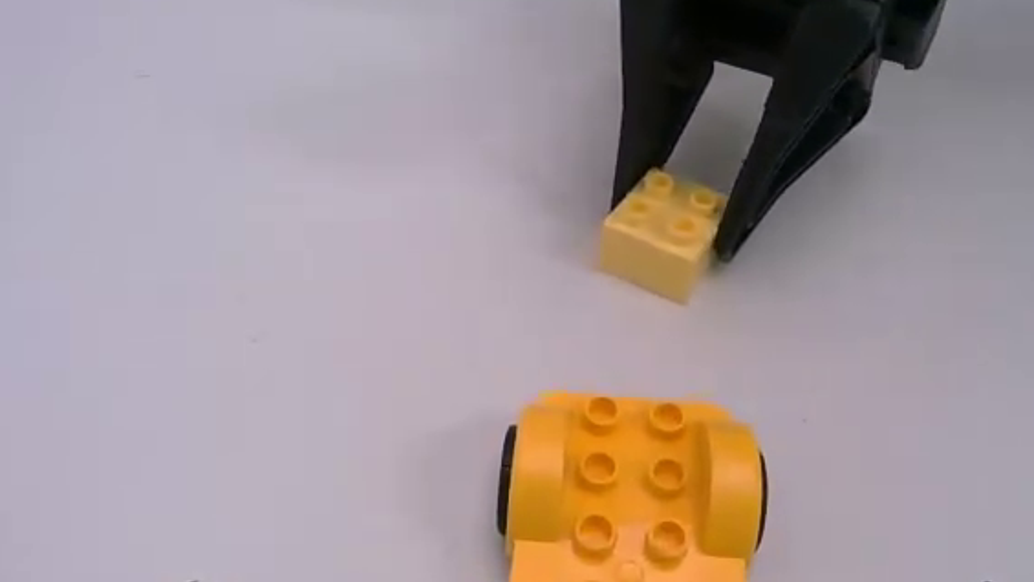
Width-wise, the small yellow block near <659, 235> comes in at 3.2 cm.
